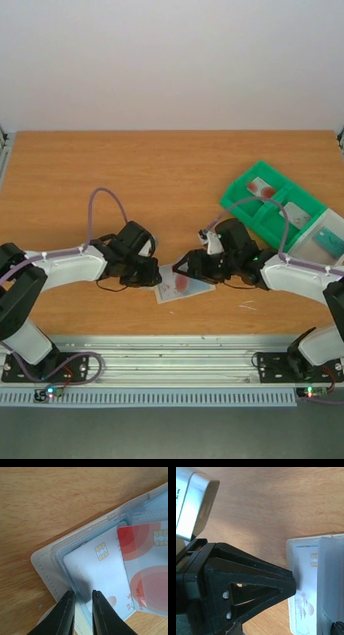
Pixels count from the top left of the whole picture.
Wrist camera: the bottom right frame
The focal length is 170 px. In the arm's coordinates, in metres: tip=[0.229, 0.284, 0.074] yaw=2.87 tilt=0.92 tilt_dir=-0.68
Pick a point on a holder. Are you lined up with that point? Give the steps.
Holder: at (302, 552)
Spot straight below the gripper: (335, 611)
Offset right in the picture ≈ -0.051 m
Offset up in the picture ≈ 0.041 m
Picture right, in the arm's axes = (cos(yaw), sin(yaw)) = (cos(2.87), sin(2.87)) = (-0.963, 0.268)
Picture up, in the arm's axes = (-sin(yaw), cos(yaw)) = (-0.268, -0.963)
Move = offset right × picture right + offset up × picture up = -0.051 × (-0.963, 0.268) + 0.041 × (-0.268, -0.963) = (0.038, -0.053) m
New position = tip + move = (0.229, 0.284) + (0.038, -0.053) = (0.267, 0.231) m
Distance to move = √(0.038² + (-0.053)²) = 0.065 m
Lined up (within 0.02 m)? 0.065 ≥ 0.02, so no
